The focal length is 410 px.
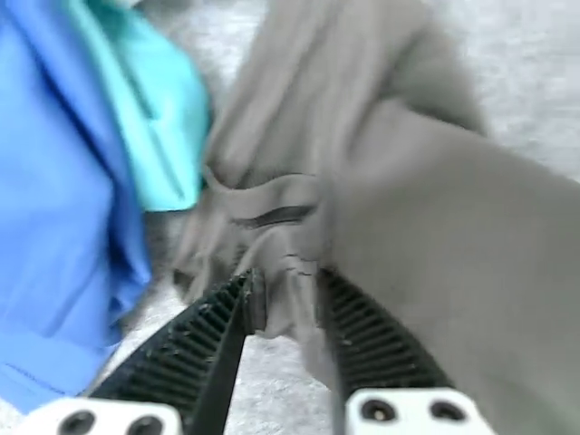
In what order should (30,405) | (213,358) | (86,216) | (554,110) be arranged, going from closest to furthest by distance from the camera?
(213,358) < (86,216) < (554,110) < (30,405)

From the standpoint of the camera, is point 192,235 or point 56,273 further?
point 192,235

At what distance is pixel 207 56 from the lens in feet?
0.437

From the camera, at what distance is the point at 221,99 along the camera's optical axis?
0.139 m

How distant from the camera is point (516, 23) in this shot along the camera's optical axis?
0.131 metres

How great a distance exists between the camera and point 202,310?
0.351ft

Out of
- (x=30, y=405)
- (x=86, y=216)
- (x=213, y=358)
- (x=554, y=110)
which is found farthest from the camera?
(x=30, y=405)

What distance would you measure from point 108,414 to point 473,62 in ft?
0.463

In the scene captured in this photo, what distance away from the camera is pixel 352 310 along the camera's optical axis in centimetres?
10.6

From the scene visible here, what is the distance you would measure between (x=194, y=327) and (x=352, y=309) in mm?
40

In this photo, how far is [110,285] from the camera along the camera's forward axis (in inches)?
5.32

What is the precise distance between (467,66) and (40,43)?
0.408ft

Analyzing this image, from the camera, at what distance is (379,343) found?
0.093 metres

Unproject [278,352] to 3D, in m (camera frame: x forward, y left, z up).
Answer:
(0.180, 0.000, -0.061)

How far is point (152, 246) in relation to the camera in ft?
0.537

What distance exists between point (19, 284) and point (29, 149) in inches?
1.80

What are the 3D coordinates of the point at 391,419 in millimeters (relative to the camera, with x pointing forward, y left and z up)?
(72, -20, -36)

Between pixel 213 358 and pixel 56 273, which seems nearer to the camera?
pixel 213 358

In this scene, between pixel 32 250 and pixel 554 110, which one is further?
pixel 554 110

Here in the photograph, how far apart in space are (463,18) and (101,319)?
0.154 m

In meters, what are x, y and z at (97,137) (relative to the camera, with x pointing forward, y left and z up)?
(0.111, 0.049, 0.020)

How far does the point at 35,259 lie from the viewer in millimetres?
120

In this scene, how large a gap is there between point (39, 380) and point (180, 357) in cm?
11.2
